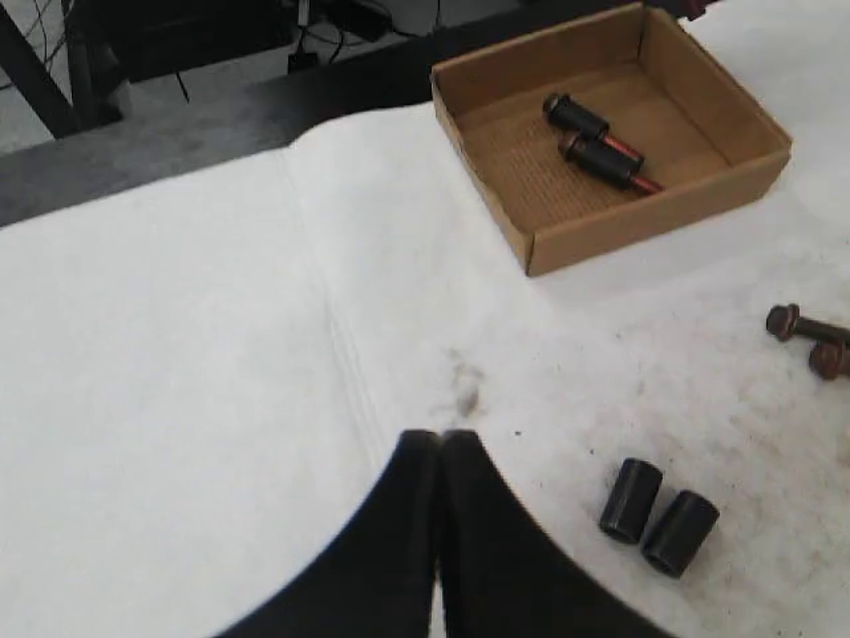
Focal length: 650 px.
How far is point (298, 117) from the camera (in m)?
0.46
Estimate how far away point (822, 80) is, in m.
0.44
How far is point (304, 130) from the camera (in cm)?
45.3
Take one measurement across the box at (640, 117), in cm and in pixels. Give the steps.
Real size ≈ 16.9 cm
Edge pixels: (472, 175), (738, 84)
Size in pixels = √((738 - 472)² + (175 - 84)²) = 281 px
